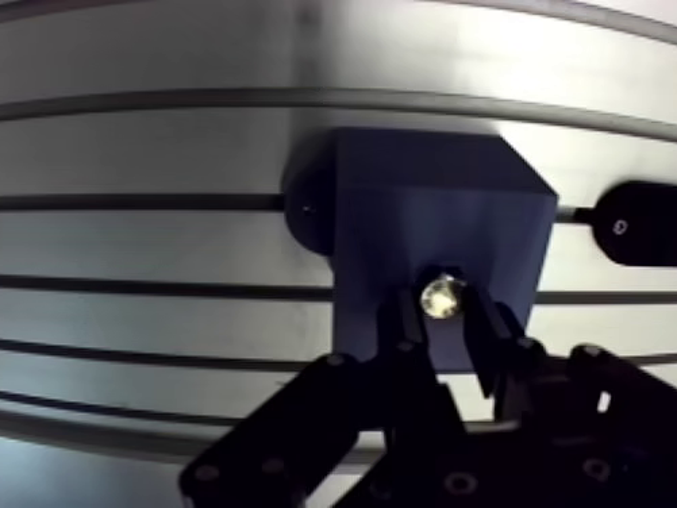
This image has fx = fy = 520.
How much greater is the camera distance to pixel x=169, y=400 than to the black oval holder located at x=666, y=226? Tell me briefly.
About 8.1cm further away.
Between the blue block located at x=437, y=223 and pixel x=507, y=374, which is further from where the shot was taken? Tell me briefly.
Probably the blue block located at x=437, y=223.
Give the depth of pixel x=150, y=315 relative to the camera. Tell me briefly.
That's 27.0cm.
Taking depth into account, what's the distance between the black oval holder located at x=666, y=226 and pixel x=507, y=374? Tell me briefly.
Looks like 15.7cm.
Pixel x=129, y=230 is less than 39cm from camera, true? Answer yes or no.
yes
